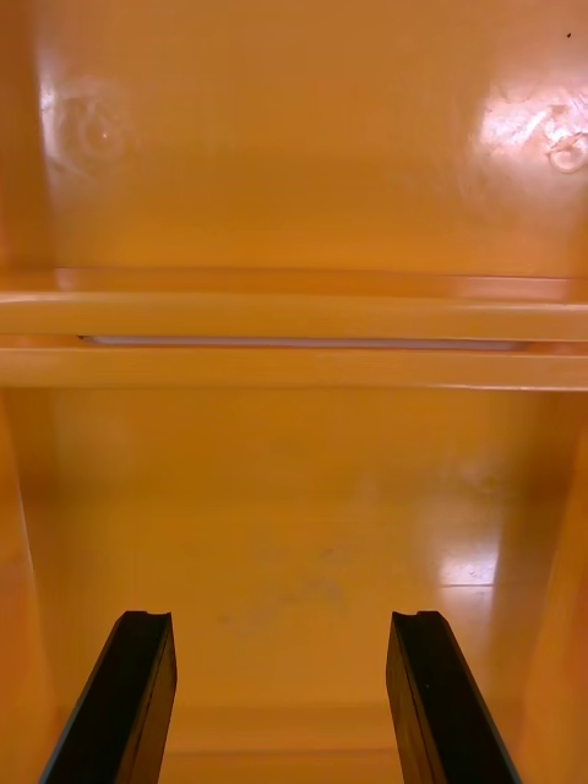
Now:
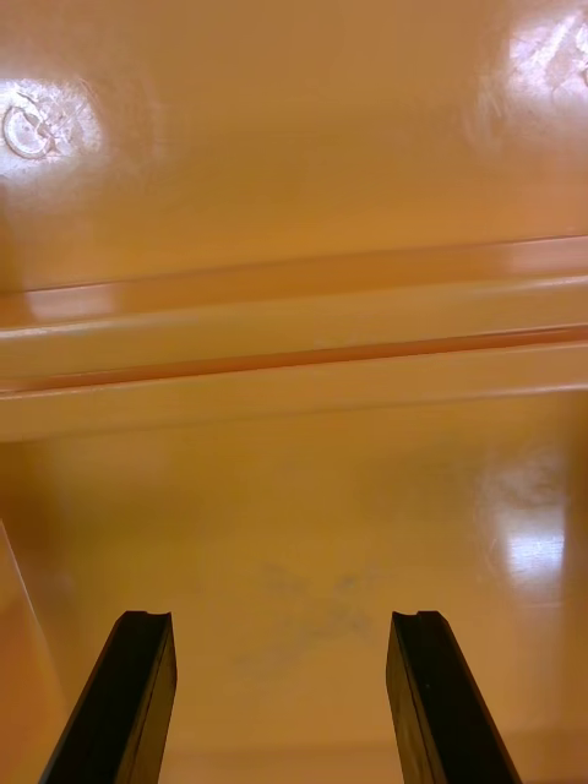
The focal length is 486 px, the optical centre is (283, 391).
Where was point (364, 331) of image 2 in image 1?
[376, 328]
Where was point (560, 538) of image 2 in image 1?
[502, 526]
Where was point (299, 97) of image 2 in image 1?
[332, 139]
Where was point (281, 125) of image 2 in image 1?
[314, 159]
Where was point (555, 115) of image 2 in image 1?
[526, 182]
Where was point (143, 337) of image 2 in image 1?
[203, 313]
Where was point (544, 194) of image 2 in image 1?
[513, 241]
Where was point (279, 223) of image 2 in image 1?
[303, 238]
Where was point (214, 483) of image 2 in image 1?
[218, 454]
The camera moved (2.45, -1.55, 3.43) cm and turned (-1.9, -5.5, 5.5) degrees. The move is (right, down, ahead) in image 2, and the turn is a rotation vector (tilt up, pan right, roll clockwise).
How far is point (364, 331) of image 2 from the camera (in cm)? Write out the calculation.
Same point in image 1: (376, 328)
Lens distortion: small
Without the rotation = (376, 328) rotated by (1.9, 5.5, -5.5) degrees = (418, 299)
Shift in x = 418 − 364 = 54 px
Pixels from centre = 418 − 283 = 135 px
Depth = (focal length × move right − pixels from centre × move ahead) ÷ shift = (486 × 2.45 − 135 × 3.43) ÷ 54 = (1190.7 − 463.05) ÷ 54 = 727.65 ÷ 54 = 13.5 cm
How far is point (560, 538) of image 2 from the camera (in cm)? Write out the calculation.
Same point in image 1: (502, 526)
Lens distortion: small
Without the rotation = (502, 526) rotated by (1.9, 5.5, -5.5) degrees = (571, 490)
Shift in y = 490 − 538 = -48 px
Pixels from centre = 490 − 391 = 99 px
Depth = (focal length × move down − pixels from centre × move ahead) ÷ shift = (486 × (-1.55) − 99 × 3.43) ÷ (-48) = (-753.3 − 339.57) ÷ (-48) = -1092.87 ÷ (-48) = 22.8 cm
